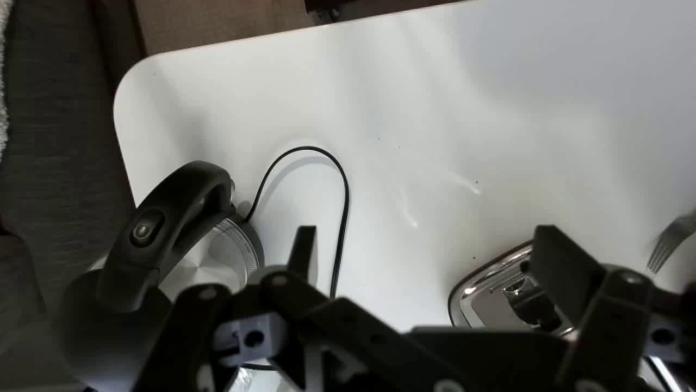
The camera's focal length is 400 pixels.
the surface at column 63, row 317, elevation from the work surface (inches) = 9
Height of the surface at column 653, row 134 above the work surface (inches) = 0
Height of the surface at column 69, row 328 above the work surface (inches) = 9
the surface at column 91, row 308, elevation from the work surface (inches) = 9
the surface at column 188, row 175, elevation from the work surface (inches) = 6
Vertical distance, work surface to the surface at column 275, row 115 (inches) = 0
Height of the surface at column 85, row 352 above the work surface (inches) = 10
